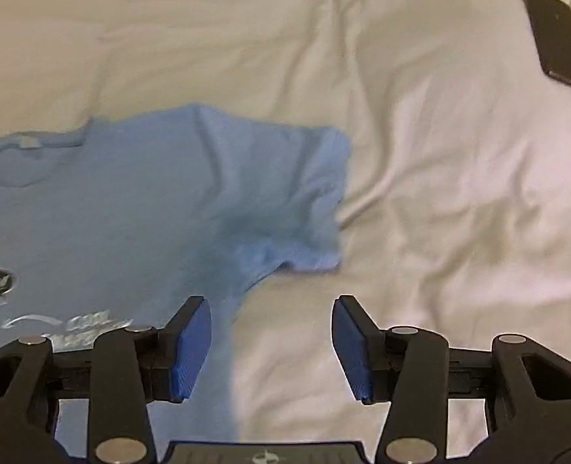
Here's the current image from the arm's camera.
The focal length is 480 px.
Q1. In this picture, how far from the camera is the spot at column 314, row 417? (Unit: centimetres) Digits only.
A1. 30.9

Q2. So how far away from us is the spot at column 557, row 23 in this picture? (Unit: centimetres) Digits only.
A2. 45.2

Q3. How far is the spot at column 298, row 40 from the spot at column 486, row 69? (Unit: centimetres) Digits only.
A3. 22.6

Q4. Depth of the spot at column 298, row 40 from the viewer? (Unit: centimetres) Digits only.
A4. 54.6

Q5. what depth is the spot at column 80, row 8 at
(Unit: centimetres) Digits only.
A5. 59.7

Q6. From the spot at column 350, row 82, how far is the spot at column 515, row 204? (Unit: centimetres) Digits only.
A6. 21.5

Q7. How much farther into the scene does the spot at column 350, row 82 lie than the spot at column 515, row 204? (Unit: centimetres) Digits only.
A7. 10.0

